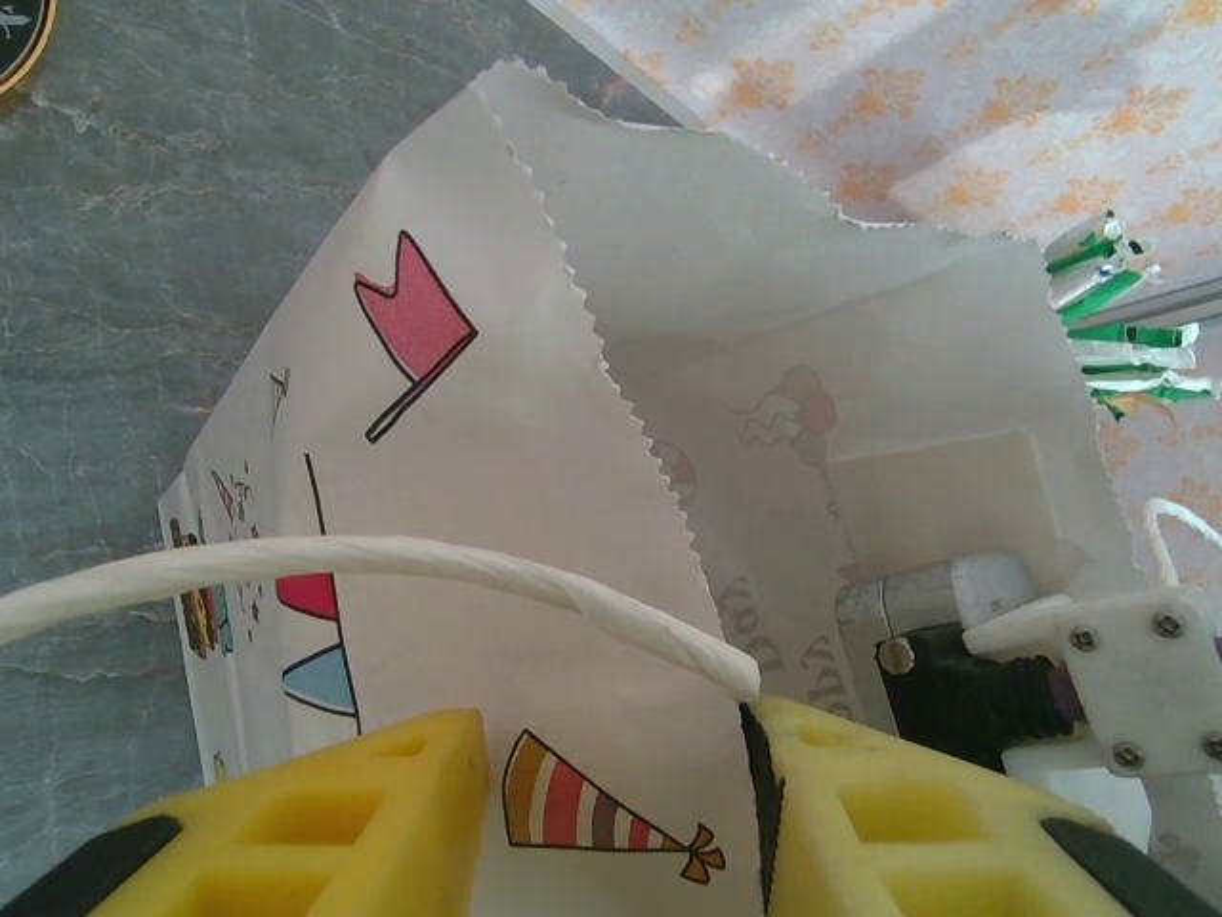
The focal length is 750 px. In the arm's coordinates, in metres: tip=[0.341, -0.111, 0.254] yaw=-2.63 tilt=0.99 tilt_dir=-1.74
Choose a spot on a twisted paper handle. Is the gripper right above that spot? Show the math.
Twisted paper handle: at (382, 562)
Going straight down, the gripper lands at: (611, 738)
Gap right in the image ≈ -0.029 m
Gap up in the image ≈ 0.021 m
Image right, in the arm's axes = (cos(yaw), sin(yaw)) = (cos(-2.63), sin(-2.63)) = (-0.872, -0.490)
Image up, in the arm's axes = (-sin(yaw), cos(yaw)) = (0.490, -0.872)
Move = gap right × image right + gap up × image up = -0.029 × (-0.872, -0.490) + 0.021 × (0.490, -0.872) = (0.036, -0.004) m
New position = tip + move = (0.341, -0.111) + (0.036, -0.004) = (0.377, -0.115) m
Length of the move = √(0.036² + (-0.004)²) = 0.036 m
Lined up (within 0.02 m)? 0.036 ≥ 0.02, so no
